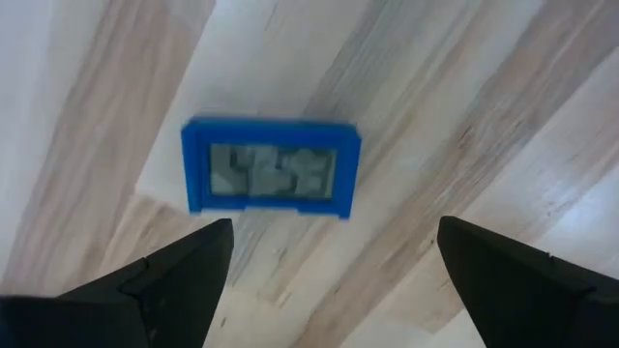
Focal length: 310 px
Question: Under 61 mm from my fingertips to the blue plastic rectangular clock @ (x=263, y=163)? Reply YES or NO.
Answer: YES

